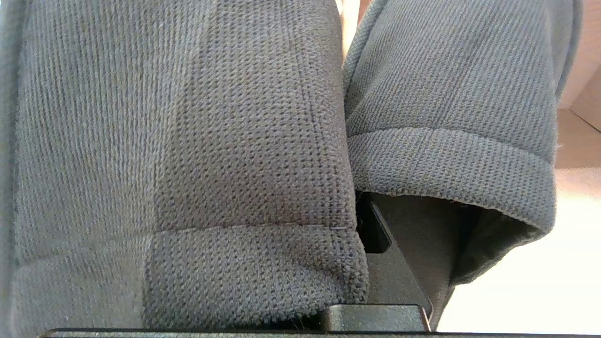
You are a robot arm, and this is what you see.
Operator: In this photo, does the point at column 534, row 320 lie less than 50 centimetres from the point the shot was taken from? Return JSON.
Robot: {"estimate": false}
